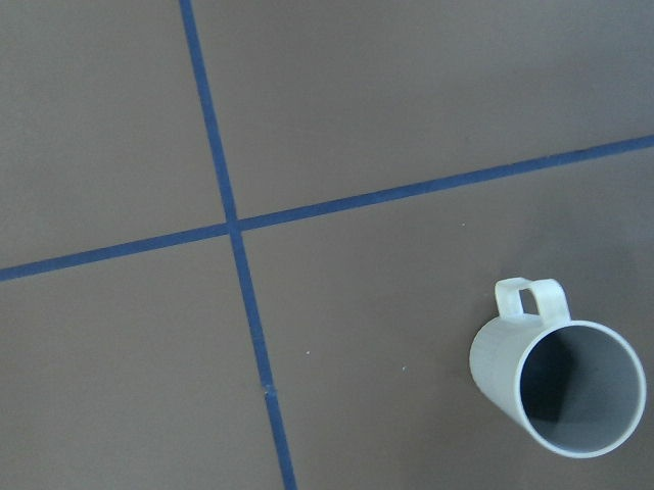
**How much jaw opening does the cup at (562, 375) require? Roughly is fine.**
Roughly 8 cm

